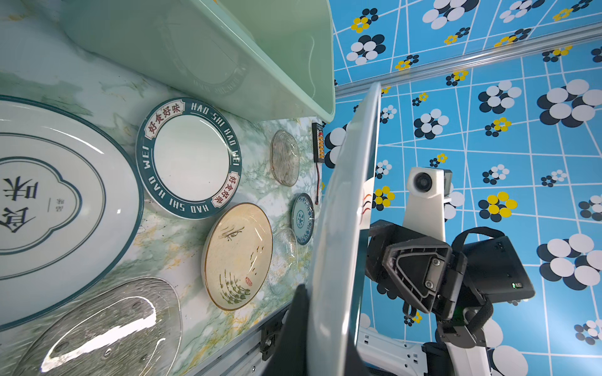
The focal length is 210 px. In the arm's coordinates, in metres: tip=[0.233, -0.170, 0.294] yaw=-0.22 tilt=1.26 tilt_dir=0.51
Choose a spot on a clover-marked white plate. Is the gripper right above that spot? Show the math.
Clover-marked white plate: pixel (72, 202)
Where the gripper would land: (35, 261)
Gap right in the image ≈ 0.013 m
Gap up in the image ≈ 0.051 m
Image right, in the arm's axes = (cos(yaw), sin(yaw)) = (cos(-0.22), sin(-0.22)) = (0.976, -0.218)
Image up, in the arm's axes = (-sin(yaw), cos(yaw)) = (0.218, 0.976)
Move = gap right × image right + gap up × image up = 0.013 × (0.976, -0.218) + 0.051 × (0.218, 0.976) = (0.024, 0.047) m
New position = tip + move = (0.233, -0.170) + (0.024, 0.047) = (0.257, -0.123) m
Length of the move = √(0.024² + 0.047²) = 0.053 m
Lined up (within 0.02 m)? 0.053 ≥ 0.02, so no
